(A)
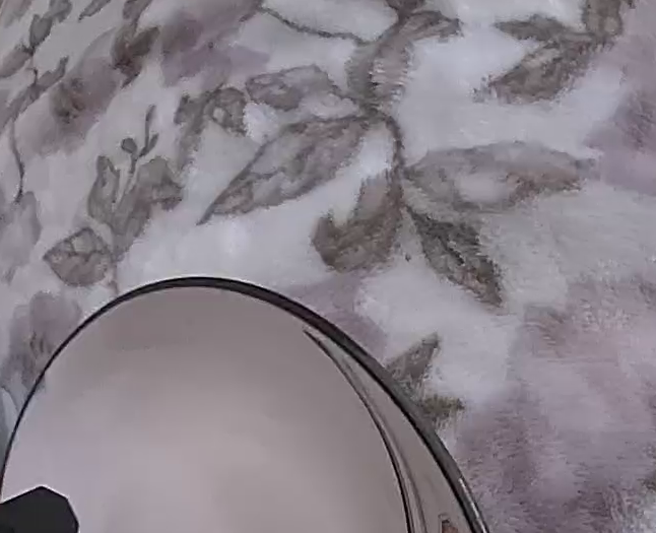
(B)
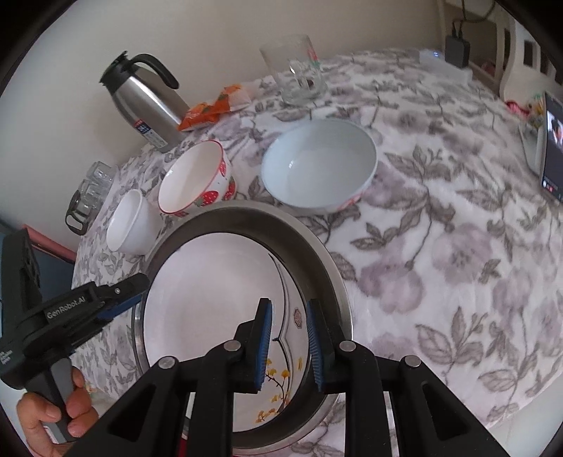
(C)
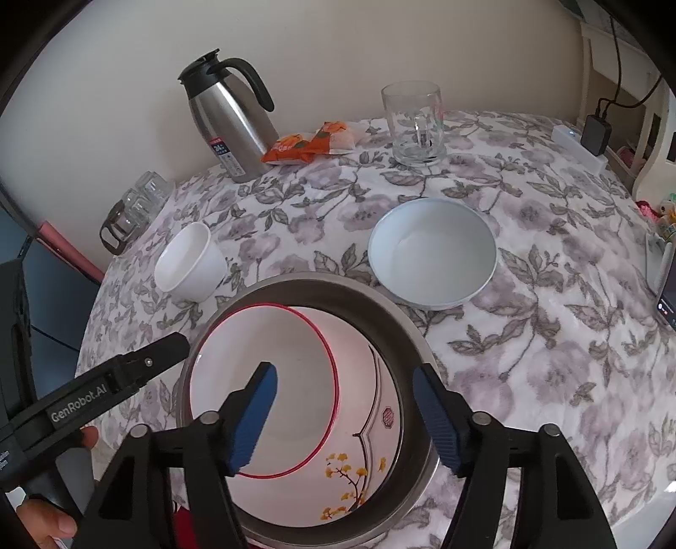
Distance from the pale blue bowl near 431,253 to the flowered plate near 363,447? Roughly 0.183 meters
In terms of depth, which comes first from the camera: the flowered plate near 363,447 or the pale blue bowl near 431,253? The flowered plate
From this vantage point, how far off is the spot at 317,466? Roughly 0.171 meters
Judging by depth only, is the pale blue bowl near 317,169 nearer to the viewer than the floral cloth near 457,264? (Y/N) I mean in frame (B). N
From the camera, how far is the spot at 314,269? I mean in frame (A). Roughly 0.163 meters
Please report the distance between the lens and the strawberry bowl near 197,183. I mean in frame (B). Roughly 0.310 meters
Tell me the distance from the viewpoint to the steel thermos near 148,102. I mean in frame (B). Roughly 0.302 meters
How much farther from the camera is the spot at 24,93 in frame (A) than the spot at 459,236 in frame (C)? 0.080 meters
